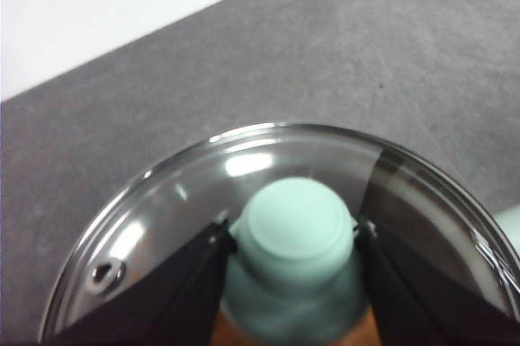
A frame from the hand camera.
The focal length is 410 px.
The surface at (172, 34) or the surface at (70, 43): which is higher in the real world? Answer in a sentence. It's the surface at (70, 43).
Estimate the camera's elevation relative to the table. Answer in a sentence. The camera is at 27.8 centimetres.
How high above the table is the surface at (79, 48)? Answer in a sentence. It's 1.6 centimetres up.
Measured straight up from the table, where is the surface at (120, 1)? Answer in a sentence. Its height is 5.1 centimetres.
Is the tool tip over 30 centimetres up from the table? no
